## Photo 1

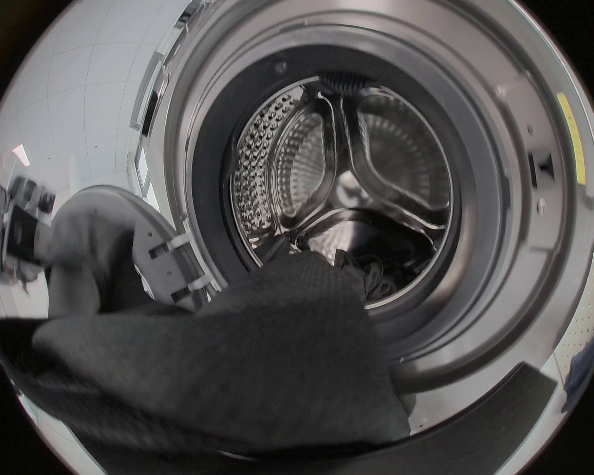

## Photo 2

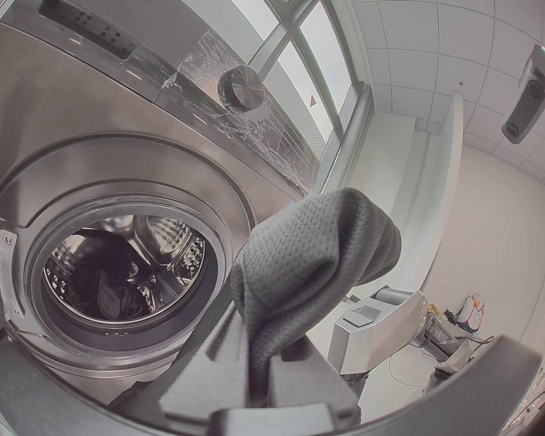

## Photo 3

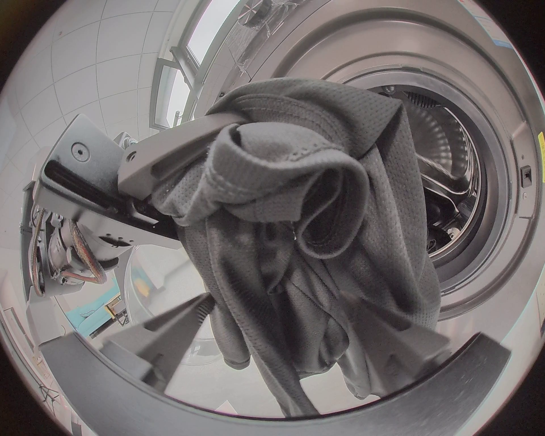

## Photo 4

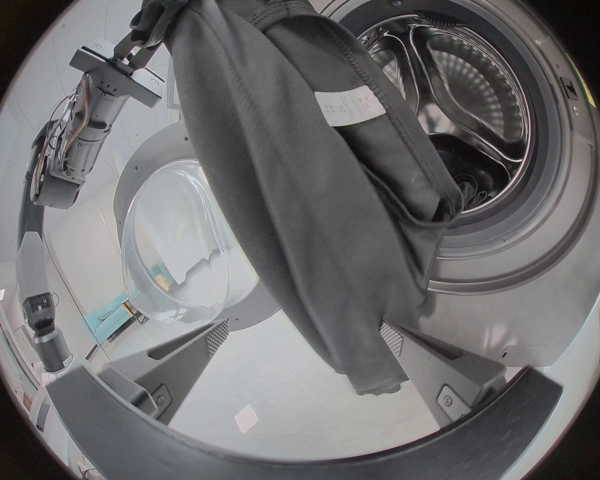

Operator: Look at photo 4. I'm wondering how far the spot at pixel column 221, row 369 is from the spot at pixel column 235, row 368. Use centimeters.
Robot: Straight line: 7.1cm.
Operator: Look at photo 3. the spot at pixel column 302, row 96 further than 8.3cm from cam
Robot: no
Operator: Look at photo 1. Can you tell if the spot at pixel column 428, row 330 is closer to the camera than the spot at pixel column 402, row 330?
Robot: yes
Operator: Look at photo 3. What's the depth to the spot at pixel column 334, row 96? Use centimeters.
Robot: It's 4.3cm away.
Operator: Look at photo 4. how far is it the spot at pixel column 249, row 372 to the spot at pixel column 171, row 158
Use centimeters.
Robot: Around 61.3cm.
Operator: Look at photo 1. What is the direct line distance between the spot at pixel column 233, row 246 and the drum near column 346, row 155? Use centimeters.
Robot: Roughly 30.1cm in a straight line.
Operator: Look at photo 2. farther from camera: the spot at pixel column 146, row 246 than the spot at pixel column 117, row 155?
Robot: yes
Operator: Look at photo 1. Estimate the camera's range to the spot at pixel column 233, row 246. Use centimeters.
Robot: It's 26.5cm away.
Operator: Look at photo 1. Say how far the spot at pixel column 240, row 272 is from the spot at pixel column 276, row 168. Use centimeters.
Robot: ~32.5cm
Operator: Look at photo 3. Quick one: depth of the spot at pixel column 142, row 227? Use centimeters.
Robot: Estimated at 6.4cm.
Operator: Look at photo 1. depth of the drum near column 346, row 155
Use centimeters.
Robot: 32.6cm or so.
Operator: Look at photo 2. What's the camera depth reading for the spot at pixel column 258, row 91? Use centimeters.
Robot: It's 19.3cm away.
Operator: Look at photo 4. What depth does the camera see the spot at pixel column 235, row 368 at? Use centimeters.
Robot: That's 44.7cm.
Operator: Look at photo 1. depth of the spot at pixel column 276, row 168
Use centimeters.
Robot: Close to 44.7cm.
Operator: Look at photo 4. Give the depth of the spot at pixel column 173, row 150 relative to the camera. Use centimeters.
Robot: Maybe 22.2cm.
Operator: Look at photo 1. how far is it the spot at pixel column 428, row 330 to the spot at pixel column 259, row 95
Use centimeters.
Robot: roughly 27.4cm
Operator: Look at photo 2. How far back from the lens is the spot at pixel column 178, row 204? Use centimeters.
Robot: Maybe 20.3cm.
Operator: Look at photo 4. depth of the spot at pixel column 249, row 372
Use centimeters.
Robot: 42.1cm, roughly.
